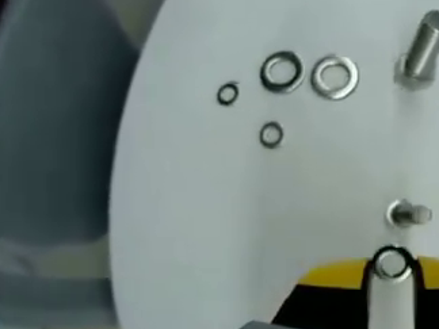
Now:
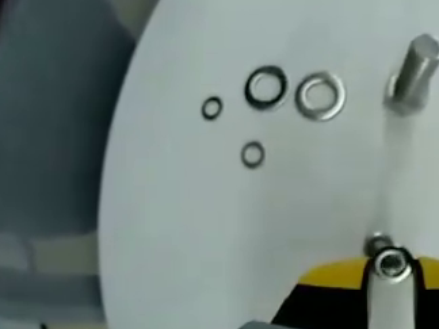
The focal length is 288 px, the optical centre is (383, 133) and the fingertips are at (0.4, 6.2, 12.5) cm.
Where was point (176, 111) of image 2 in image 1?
[190, 101]
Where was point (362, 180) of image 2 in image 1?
[376, 159]
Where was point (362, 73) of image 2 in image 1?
[372, 53]
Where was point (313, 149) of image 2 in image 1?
[329, 129]
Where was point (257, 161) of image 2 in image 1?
[275, 141]
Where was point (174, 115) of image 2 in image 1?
[187, 105]
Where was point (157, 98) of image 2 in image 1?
[169, 89]
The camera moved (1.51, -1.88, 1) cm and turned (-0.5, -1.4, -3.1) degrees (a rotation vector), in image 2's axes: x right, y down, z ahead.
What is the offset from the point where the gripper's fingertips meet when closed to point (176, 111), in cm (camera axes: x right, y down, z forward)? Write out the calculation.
Match in image 1: (190, 101)
Lens distortion: too large to triangulate
Estimated depth ~ 18.1 cm
Right of the camera ~ -15.9 cm
Down from the camera ~ -1.7 cm
Offset = (right, down, depth) - fingertips = (-15.9, -1.7, 18.1) - (0.4, 6.2, 12.5) = (-16.3, -7.9, 5.6) cm
Would the fingertips close on that exact spot? no
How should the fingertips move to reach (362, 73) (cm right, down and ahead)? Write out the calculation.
Match in image 1: (372, 53)
Lens distortion: small
Without the rotation = (372, 53) rotated by (0.5, 1.4, 3.1) degrees = (383, 50)
Shift in y = 50 - 73 = -23 px
Pixels from centre = 50 - 133 = -83 px
Depth = (focal length * move down - pixels from centre * move ahead) / shift = (288 * (-1.88) - (-83) * 1) / (-23) = (-541.44 - (-83)) / (-23) = -458.44 / (-23) = 19.9 cm
Right of the camera = (x - centre x) * depth / focal length = (362 - 383) * 19.9 / 288 = -1.5 cm
Down from the camera = (y - centre y) * depth / focal length = (73 - 133) * 19.9 / 288 = -4.1 cm
Offset = (right, down, depth) - fingertips = (-1.5, -4.1, 19.9) - (0.4, 6.2, 12.5) = (-1.9, -10.3, 7.4) cm
Would the fingertips close on that exact spot? no
